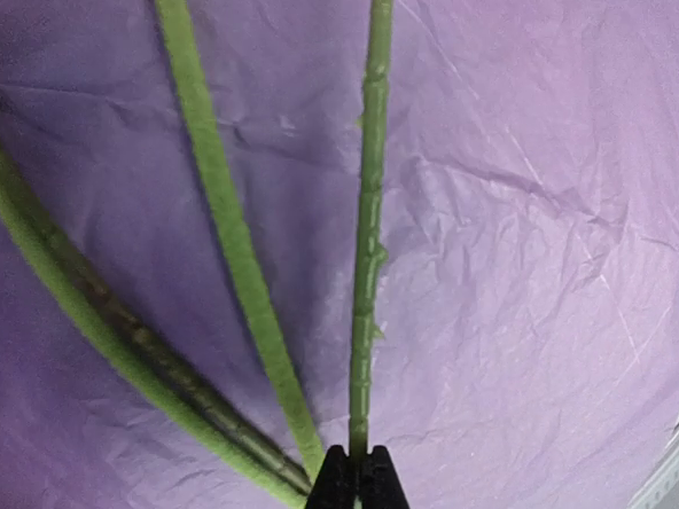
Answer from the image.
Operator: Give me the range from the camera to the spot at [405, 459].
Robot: It's 123 mm away.
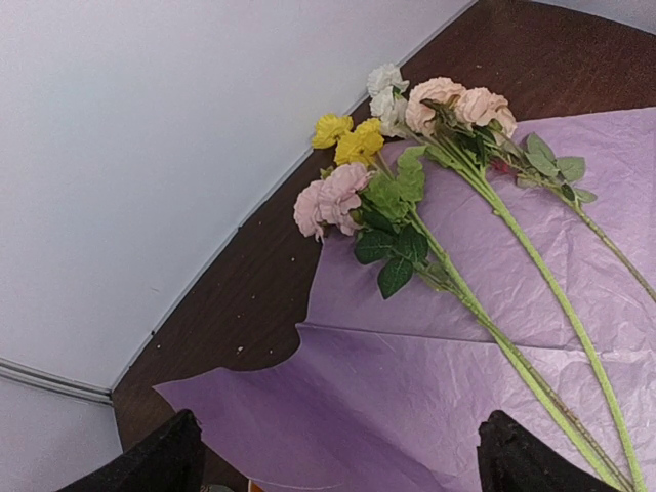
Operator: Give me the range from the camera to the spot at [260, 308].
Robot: It's 446 mm away.
